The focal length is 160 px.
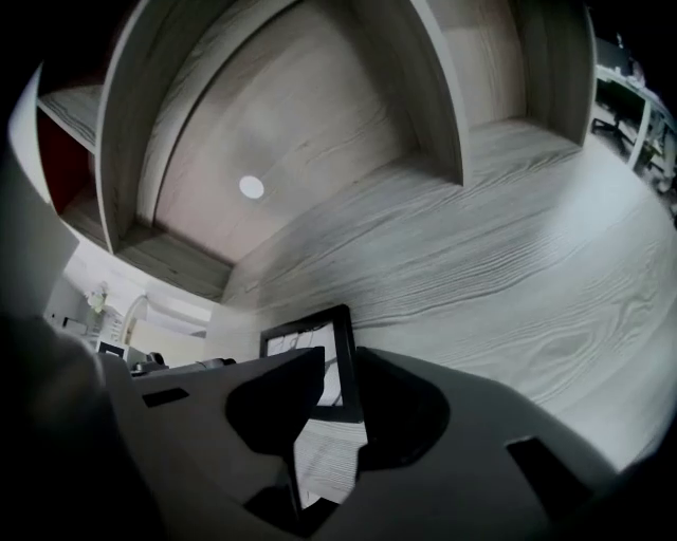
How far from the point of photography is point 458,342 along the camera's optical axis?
105 mm

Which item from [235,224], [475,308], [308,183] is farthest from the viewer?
[235,224]

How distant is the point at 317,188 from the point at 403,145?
6.60 inches

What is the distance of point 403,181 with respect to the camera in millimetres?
208

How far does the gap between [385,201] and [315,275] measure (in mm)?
146

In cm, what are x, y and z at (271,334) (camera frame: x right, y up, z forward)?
(-10.5, -10.0, 22.4)

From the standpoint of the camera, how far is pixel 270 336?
0.223 meters

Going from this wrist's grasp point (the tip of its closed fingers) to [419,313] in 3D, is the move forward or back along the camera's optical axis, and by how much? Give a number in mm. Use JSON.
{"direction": "forward", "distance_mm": 27}

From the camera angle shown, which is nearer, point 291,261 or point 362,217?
point 362,217

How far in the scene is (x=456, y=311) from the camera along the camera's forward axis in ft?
0.382

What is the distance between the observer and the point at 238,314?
31.7 centimetres

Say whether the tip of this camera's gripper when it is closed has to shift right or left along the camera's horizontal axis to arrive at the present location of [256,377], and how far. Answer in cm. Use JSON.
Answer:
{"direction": "left", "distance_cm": 2.6}

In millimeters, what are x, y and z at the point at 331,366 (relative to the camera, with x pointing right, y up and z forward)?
(-9, -102, 152)

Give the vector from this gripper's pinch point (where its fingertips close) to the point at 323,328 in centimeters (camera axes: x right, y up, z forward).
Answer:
(-1.3, -1.5, 7.2)

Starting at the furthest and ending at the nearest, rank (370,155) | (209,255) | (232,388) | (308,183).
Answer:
(209,255) → (308,183) → (370,155) → (232,388)

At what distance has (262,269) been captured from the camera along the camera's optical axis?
0.328m

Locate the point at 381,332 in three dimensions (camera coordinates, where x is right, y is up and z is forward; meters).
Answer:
(0.040, -0.061, 0.145)

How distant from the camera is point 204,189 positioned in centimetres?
23.8

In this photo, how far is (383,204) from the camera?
212 mm

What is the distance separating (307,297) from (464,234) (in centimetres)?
20.6

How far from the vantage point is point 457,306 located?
0.384 ft

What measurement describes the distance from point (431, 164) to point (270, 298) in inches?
13.40

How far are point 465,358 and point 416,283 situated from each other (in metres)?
0.079

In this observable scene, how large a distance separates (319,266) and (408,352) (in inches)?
6.26

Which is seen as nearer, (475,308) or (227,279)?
(475,308)

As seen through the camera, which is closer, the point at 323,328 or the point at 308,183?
the point at 323,328

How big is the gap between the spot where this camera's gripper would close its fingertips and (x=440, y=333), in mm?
92
